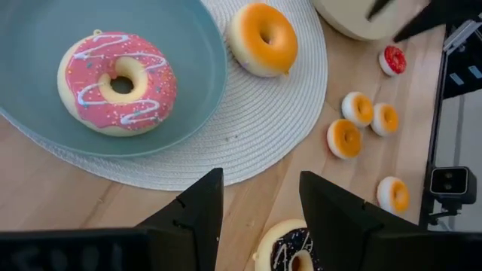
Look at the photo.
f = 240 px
Q: how far to strafe and how far to raise or lower to aim at the pink-glazed donut seen at (120,73)
[inches] Format: JSON Use signs: + is right and down.
A: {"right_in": -4, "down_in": -1}
Q: Looking at this frame, how far are the fingertips from the larger orange donut seen at (261,38), in inches? Format: JSON
A: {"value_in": 8}
Q: Compute the depth of the pink-glazed donut seen at (120,73) in camera coordinates. [inches] Format: JSON
A: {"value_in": 8}
